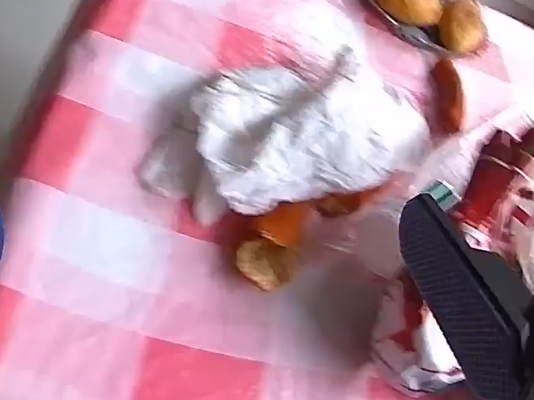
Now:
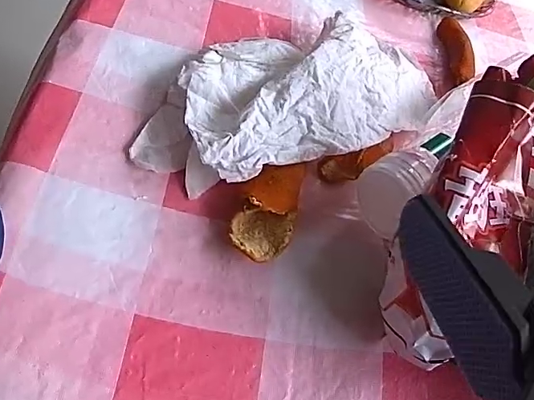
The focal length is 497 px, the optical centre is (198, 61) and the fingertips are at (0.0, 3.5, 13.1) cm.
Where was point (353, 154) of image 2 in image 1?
[355, 193]
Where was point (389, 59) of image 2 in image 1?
[392, 100]
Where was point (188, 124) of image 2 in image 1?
[202, 152]
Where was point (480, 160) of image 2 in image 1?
[480, 218]
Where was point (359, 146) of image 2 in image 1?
[362, 186]
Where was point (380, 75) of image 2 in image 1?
[384, 117]
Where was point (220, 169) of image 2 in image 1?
[234, 201]
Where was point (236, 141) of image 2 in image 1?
[251, 175]
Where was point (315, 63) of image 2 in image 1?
[326, 102]
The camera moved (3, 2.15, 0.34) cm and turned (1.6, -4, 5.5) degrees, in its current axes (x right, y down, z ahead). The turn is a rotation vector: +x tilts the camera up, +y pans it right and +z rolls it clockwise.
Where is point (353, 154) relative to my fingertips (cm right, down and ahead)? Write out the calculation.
In image 1: (355, 193)
Lens distortion: significant, but it mostly cancels in the depth
Without the rotation = (355, 193) rotated by (-1.6, 4, -5.5) degrees = (409, 194)
Disparity in x = 409 - 353 = 56 px
Pixels from centre = 409 - 198 = 211 px
Depth = (focal length × move right - pixels from centre × move ahead) / disparity = (497 × 3 - 211 × 0.34) / 56 = (1491 - 71.74) / 56 = 1419.26 / 56 = 25.3 cm
Right of the camera ≈ 8.3 cm
Down from the camera ≈ 5.0 cm
From the fingertips = (right, down, depth) - fingertips = (8.3, 5.0, 25.3) - (0.0, 3.5, 13.1) = (8.3, 1.5, 12.2) cm
Is that point where the fingertips would close? no
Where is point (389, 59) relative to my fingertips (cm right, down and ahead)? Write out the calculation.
In image 1: (392, 100)
Lens distortion: significant, but it mostly cancels in the depth
Without the rotation = (392, 100) rotated by (-1.6, 4, -5.5) degrees = (437, 94)
Disparity in x = 437 - 389 = 48 px
Pixels from centre = 437 - 198 = 239 px
Depth = (focal length × move right - pixels from centre × move ahead) / disparity = (497 × 3 - 239 × 0.34) / 48 = (1491 - 81.26) / 48 = 1409.74 / 48 = 29.4 cm
Right of the camera ≈ 11.9 cm
Down from the camera ≈ -0.1 cm
From the fingertips = (right, down, depth) - fingertips = (11.9, -0.1, 29.4) - (0.0, 3.5, 13.1) = (11.9, -3.6, 16.3) cm
Is that point where the fingertips would close? no
